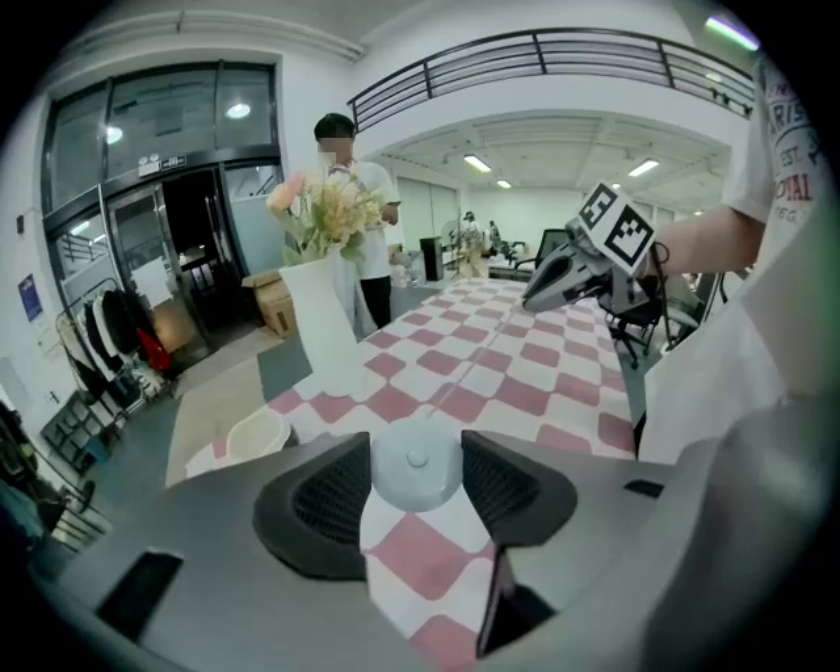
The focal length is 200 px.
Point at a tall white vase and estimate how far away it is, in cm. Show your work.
Pixel: (331, 347)
Edges: (301, 336), (347, 321)
Size in the image = √((347 - 301)² + (336 - 321)²) = 48 px
True size ≈ 7.7 cm
Distance = focal length × true size / size in the image = 200 × 7.7 / 48 = 32.1 cm
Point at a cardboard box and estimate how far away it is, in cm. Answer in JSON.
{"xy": [278, 314], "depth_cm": 208.1}
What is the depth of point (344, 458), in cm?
6.8
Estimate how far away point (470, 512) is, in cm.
17.0
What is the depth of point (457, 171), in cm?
402.1
